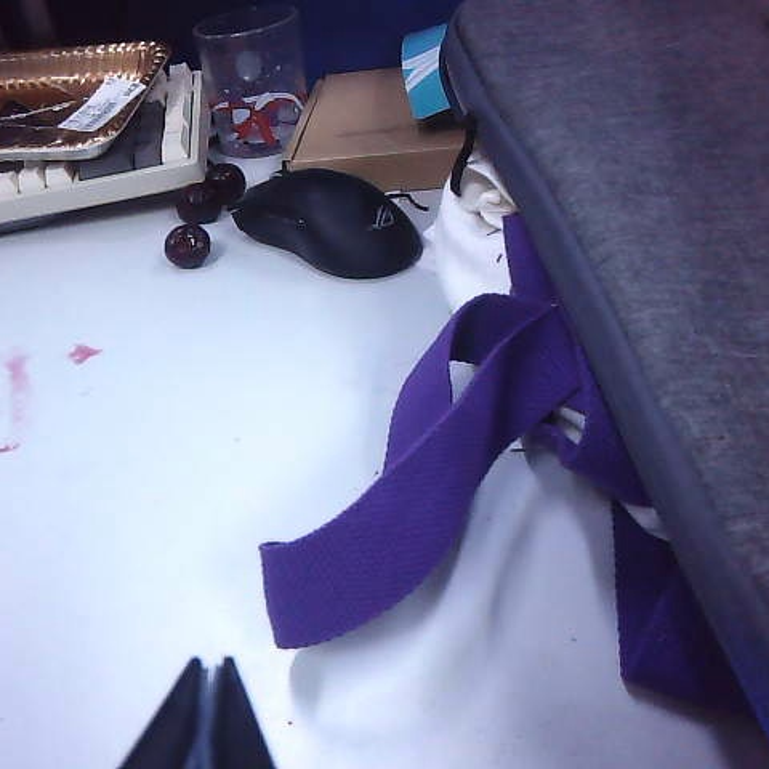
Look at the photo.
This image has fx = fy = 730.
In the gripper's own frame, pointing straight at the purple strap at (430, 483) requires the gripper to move down.
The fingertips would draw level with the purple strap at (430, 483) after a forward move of 11.1 cm.
